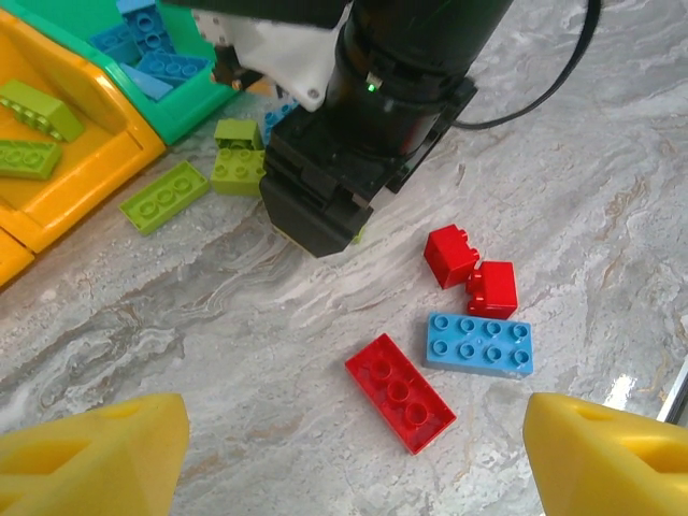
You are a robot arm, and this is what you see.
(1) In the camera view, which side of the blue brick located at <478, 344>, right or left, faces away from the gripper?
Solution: Right.
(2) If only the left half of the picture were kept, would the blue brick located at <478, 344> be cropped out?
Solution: Yes.
